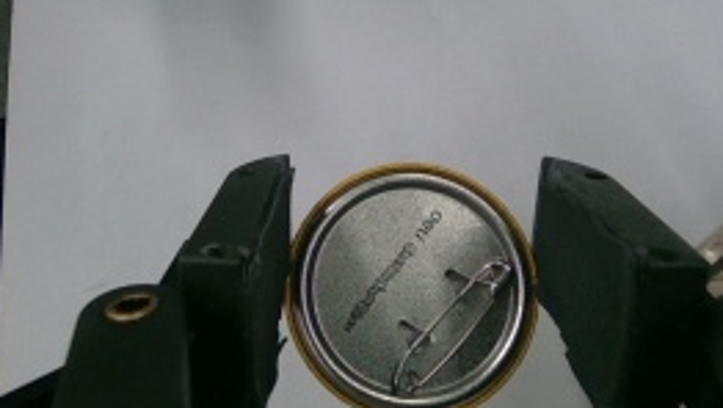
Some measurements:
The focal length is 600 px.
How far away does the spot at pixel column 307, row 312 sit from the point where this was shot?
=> Around 8.7cm.
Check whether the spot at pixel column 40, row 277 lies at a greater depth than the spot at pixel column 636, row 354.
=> Yes.
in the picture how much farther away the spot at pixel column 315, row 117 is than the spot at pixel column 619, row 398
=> Around 14.1cm.
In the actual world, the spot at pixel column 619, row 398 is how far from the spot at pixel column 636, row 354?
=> Around 0.6cm.
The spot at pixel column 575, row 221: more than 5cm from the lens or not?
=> Yes.
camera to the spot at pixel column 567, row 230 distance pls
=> Around 8.4cm.
